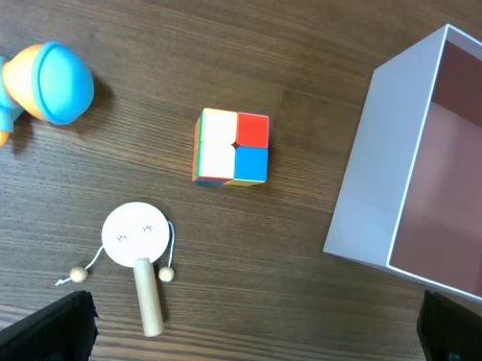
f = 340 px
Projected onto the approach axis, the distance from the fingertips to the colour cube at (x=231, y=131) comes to 16.8 cm.
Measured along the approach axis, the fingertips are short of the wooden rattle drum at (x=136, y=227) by 15.1 cm.
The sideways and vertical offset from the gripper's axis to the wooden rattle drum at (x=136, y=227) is 9.4 cm left and 7.1 cm down.
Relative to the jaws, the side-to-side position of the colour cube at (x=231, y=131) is 1.9 cm left.
